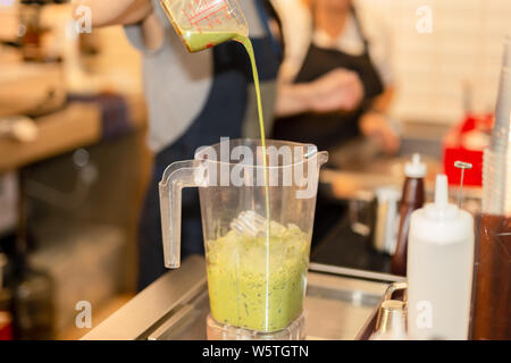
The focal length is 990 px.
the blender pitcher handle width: 2.4 cm
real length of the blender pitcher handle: 12.5 cm
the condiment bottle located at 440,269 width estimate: 6.5 cm
